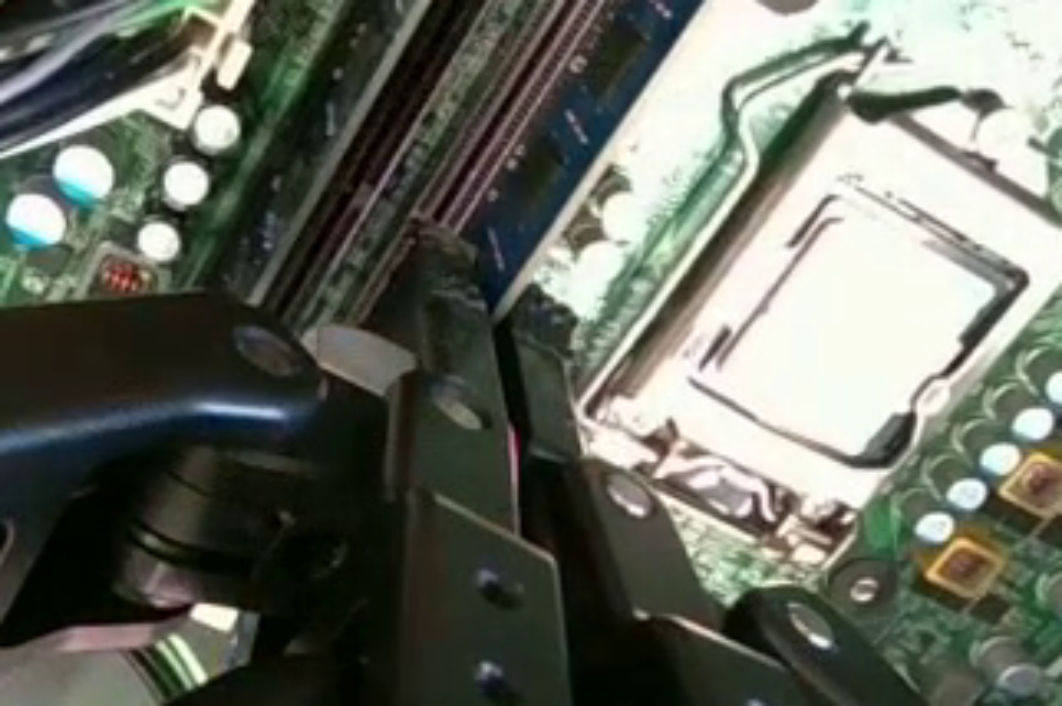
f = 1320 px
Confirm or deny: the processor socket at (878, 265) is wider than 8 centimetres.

No

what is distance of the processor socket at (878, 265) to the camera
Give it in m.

0.184 metres

